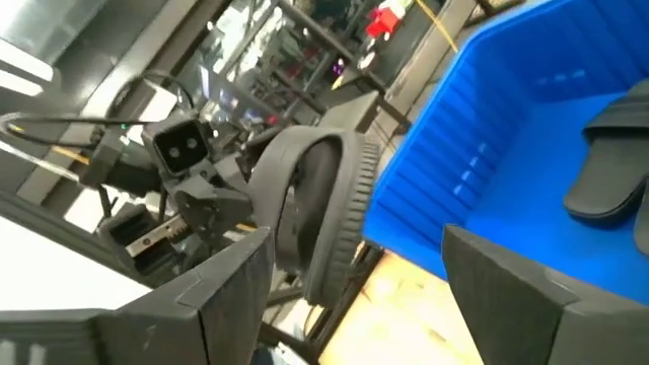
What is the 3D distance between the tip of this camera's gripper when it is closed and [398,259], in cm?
66.5

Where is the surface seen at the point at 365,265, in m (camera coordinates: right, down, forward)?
(0.084, 0.200, 0.801)

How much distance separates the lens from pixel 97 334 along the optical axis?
0.035m

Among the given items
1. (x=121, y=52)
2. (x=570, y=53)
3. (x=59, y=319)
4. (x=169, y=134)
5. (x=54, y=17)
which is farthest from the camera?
(x=121, y=52)

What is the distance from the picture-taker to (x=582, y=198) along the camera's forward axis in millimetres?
440

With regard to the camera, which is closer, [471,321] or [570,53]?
[471,321]

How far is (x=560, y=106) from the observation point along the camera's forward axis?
611 millimetres

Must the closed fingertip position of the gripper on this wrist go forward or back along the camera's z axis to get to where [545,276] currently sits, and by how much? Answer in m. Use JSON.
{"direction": "back", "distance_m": 0.039}

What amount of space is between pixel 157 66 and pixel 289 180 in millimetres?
3675

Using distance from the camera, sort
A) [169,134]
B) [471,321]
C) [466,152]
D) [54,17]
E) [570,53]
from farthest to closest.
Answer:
[54,17], [466,152], [570,53], [169,134], [471,321]

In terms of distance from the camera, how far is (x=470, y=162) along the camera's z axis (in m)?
0.629

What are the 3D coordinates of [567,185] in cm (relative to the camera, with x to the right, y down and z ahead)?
(37.0, 0.3, 51.0)

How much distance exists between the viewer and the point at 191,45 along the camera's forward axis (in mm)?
3361

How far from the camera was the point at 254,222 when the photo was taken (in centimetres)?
24.9

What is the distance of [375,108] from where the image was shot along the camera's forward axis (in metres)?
1.169

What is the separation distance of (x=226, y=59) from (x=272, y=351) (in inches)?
135.13

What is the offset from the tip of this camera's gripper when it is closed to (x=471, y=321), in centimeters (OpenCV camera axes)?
(2.7, 1.9, -2.2)

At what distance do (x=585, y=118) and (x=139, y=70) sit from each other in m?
3.637

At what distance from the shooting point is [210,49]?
347.9 centimetres

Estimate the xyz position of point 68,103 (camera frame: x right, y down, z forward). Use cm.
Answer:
(-243.9, -73.3, 302.5)

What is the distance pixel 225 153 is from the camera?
0.935 ft

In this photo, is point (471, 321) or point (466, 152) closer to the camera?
point (471, 321)

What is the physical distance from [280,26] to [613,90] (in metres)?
3.716

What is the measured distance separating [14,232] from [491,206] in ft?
2.813

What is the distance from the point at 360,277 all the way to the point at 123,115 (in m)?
3.362

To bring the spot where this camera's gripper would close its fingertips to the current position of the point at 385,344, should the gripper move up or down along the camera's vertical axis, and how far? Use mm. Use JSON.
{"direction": "down", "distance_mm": 288}
